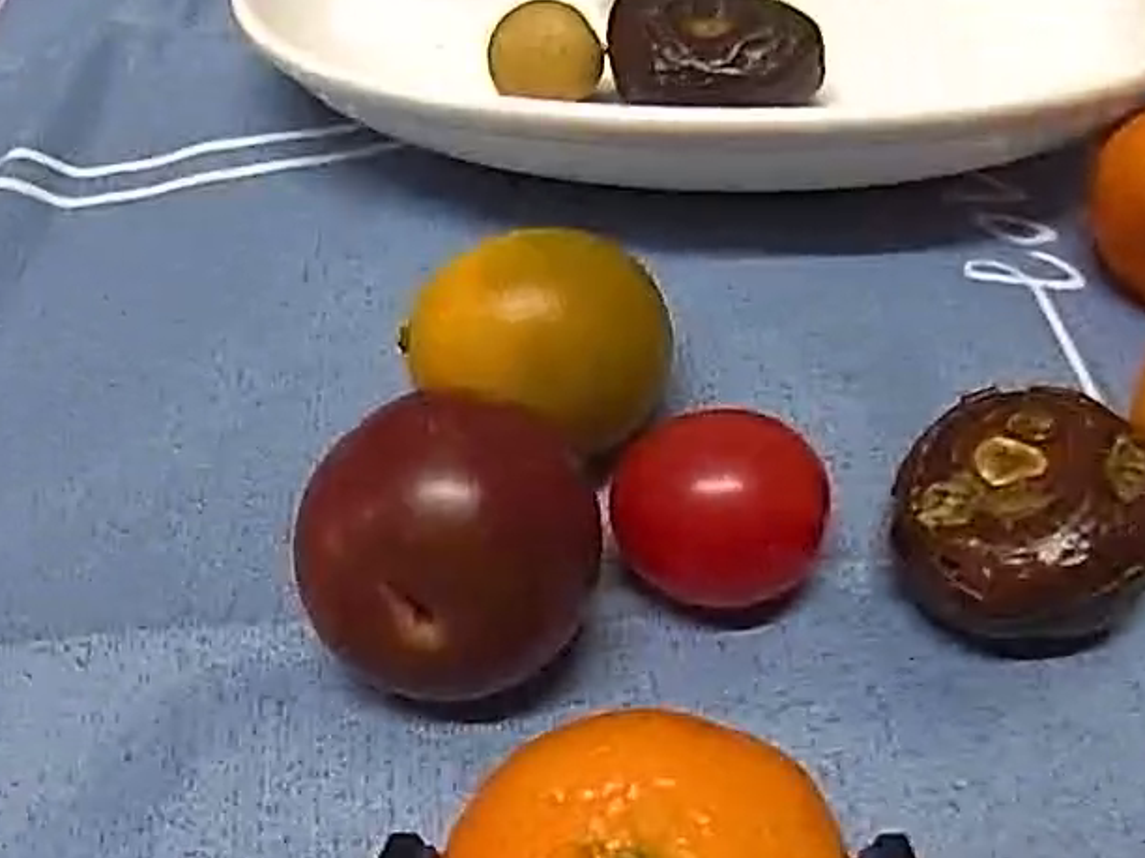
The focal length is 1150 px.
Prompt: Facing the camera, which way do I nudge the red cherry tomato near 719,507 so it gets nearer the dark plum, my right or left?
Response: Right.

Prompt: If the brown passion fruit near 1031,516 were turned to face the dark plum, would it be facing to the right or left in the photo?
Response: Left.

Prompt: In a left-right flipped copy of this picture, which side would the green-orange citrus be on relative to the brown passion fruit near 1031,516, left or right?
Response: Right.

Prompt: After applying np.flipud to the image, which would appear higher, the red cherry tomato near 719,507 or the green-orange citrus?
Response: The red cherry tomato.

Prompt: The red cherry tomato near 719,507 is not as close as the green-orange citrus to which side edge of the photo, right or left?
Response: Left.

